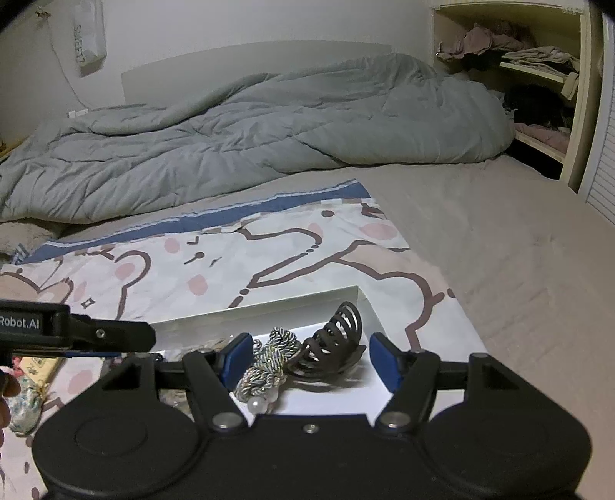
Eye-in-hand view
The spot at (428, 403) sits 0.063 m from the camera.
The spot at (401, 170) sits 0.713 m from the camera.
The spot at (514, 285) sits 0.384 m from the camera.
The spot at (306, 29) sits 0.873 m from the camera.
